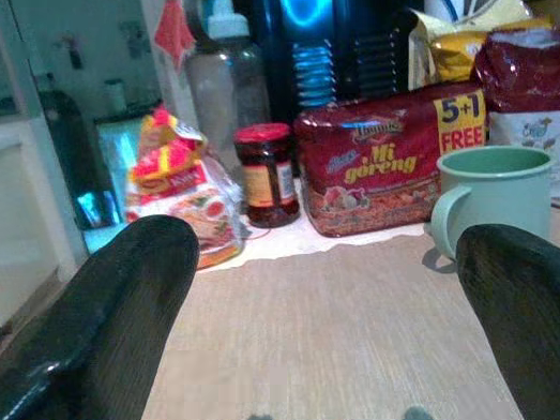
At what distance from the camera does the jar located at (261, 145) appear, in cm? 46.7 centimetres.
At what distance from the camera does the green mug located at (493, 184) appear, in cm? 31.3 centimetres.
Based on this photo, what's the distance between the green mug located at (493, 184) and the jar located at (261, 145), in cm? 23.8 centimetres.
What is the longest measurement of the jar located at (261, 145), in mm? 113 millimetres.
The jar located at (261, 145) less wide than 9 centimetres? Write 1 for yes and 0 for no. 1
